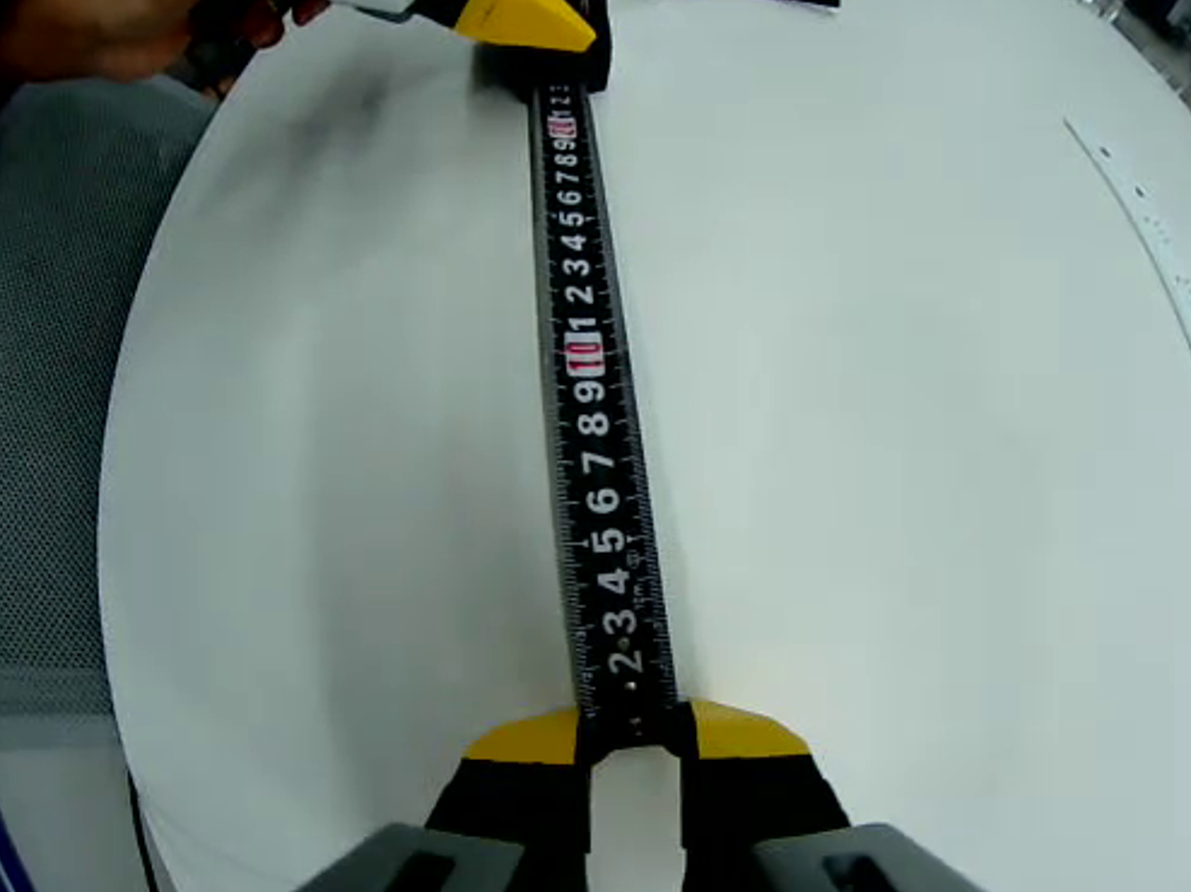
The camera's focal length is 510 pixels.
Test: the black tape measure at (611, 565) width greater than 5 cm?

no

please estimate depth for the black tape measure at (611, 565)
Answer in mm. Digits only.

121

